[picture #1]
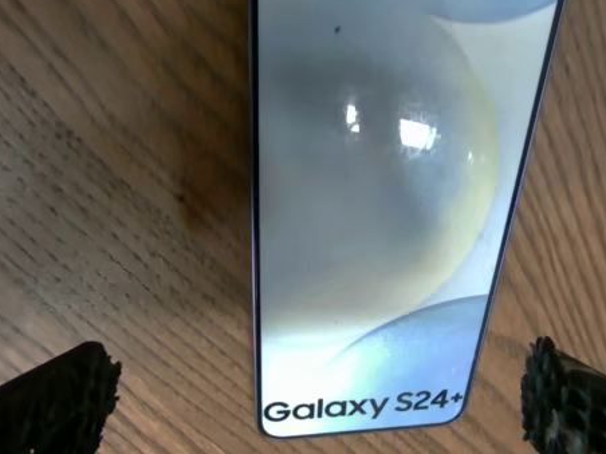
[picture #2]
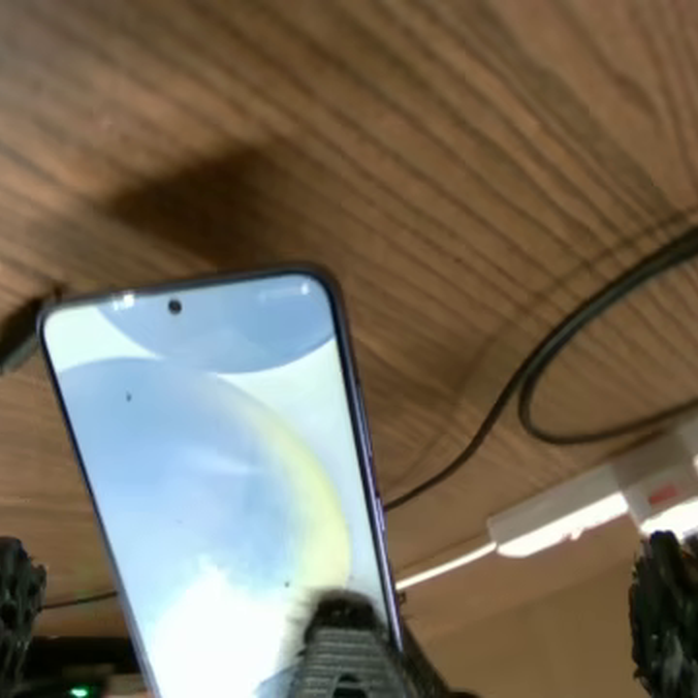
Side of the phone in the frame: left.
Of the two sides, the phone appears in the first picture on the right.
